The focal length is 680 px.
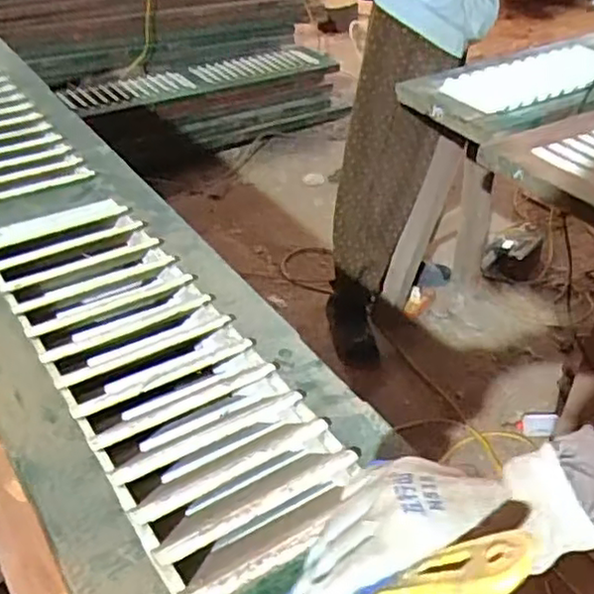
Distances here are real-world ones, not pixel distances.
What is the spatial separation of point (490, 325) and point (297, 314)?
57.4 cm

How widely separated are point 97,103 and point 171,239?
1.819 m

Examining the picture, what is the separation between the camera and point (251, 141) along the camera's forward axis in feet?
8.905

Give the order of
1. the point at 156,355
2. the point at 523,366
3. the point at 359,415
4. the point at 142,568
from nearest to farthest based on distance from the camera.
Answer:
the point at 142,568 → the point at 359,415 → the point at 156,355 → the point at 523,366

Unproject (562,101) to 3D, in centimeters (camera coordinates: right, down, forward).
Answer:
(55.4, -40.4, 144.7)

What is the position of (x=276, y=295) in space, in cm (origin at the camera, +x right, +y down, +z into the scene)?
(-6.4, -0.3, 209.1)

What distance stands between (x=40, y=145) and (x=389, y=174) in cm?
90.3

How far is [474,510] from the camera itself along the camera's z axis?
36.4cm

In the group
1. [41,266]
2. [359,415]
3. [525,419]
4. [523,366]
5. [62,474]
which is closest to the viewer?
[62,474]

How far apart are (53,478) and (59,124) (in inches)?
24.36

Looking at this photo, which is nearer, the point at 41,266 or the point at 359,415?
the point at 359,415

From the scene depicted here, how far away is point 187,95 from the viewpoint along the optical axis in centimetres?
252.7

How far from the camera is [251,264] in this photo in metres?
2.240

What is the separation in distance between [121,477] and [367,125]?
49.77 inches

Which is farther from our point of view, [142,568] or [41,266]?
[41,266]

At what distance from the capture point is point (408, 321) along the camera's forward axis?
1.954 meters

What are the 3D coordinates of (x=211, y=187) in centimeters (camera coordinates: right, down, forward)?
(-31.0, -39.2, 250.4)

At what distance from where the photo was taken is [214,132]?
2649 mm

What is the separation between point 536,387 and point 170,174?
5.020 feet

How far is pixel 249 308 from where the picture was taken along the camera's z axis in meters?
0.687

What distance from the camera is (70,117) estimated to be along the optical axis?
0.997 m

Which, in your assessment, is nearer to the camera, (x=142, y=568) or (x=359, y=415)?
(x=142, y=568)

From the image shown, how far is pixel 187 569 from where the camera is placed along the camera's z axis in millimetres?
467
